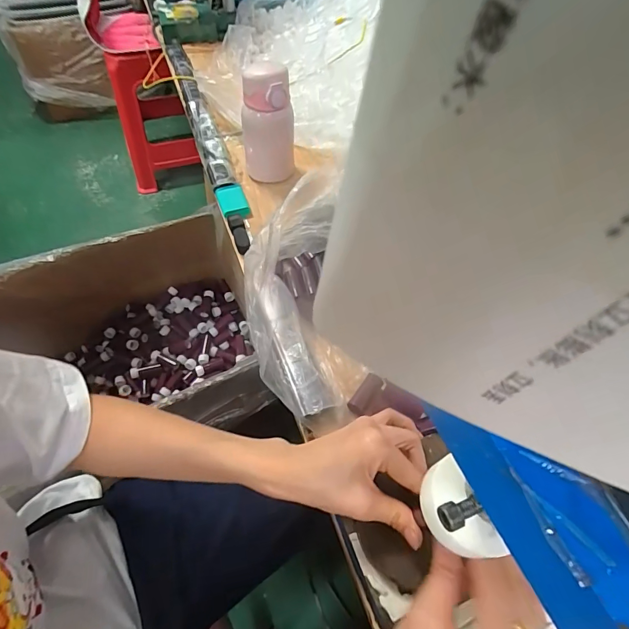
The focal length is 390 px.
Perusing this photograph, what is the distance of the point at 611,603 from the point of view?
92mm

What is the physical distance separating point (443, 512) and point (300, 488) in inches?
5.64

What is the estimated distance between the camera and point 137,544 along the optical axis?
18.23 inches

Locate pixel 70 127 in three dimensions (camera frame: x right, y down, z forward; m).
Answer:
(-1.253, -0.957, 1.921)

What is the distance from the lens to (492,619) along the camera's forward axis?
22.3cm

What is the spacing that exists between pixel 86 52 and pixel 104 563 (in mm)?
2065

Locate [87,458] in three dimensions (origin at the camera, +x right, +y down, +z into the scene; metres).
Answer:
(-0.211, 0.134, 0.357)

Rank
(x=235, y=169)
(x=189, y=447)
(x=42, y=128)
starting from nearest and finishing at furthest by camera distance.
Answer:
1. (x=189, y=447)
2. (x=235, y=169)
3. (x=42, y=128)

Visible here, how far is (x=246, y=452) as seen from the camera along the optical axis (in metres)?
0.34

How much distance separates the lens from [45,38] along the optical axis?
1.72 metres

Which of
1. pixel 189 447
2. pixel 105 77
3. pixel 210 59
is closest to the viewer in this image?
pixel 189 447

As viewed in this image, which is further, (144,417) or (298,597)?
(298,597)

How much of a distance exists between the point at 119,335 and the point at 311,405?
0.63 m

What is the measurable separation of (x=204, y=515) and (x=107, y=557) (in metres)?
0.11

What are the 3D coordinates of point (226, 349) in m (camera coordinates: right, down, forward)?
(-0.195, 0.076, 0.849)

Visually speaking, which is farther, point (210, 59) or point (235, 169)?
point (210, 59)

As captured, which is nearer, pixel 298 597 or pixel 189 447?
pixel 189 447

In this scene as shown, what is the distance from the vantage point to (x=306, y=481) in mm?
308

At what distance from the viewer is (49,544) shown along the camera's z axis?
1.342ft

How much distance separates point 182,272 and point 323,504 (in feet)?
2.29

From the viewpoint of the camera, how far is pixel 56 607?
1.195 ft

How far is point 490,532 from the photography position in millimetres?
213

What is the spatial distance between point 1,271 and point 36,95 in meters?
1.74
